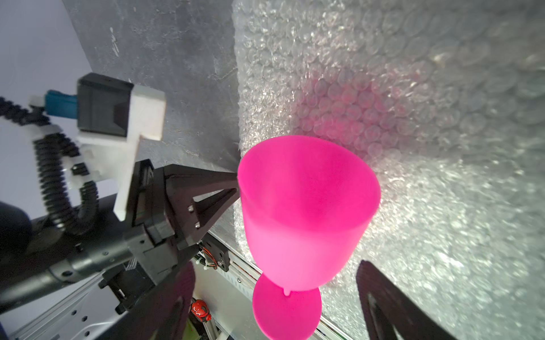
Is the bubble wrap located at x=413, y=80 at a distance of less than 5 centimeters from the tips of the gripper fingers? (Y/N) N
